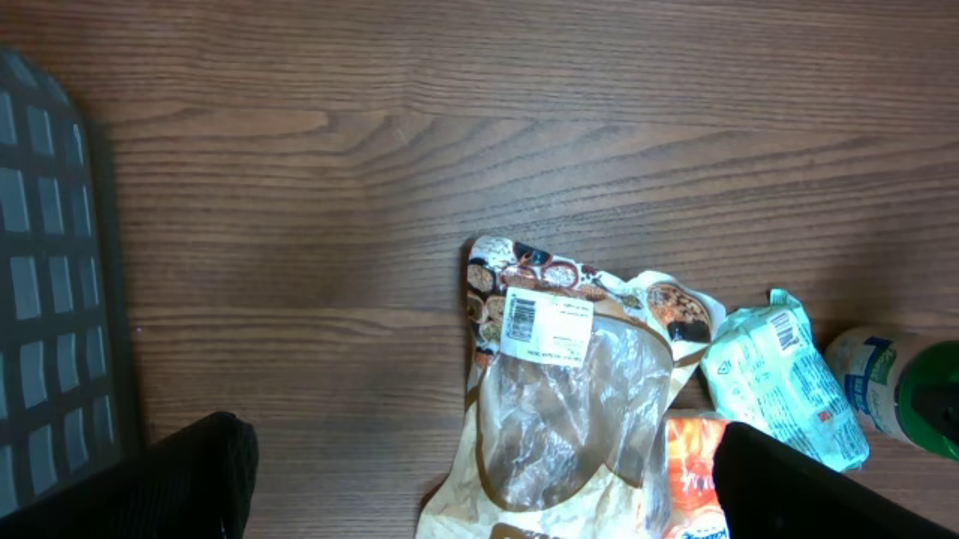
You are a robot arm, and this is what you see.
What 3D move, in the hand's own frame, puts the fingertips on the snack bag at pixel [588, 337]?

5.9 centimetres right / 8.0 centimetres down / 15.6 centimetres forward.

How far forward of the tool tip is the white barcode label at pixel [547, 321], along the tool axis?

16.0 centimetres.

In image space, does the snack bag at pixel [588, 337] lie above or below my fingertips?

Above.

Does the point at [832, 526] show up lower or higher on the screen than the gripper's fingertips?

Lower.

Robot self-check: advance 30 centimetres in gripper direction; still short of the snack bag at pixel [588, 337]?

No.

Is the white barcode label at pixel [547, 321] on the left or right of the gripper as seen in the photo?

Right.

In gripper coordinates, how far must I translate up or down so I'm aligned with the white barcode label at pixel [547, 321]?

7.1 centimetres down.

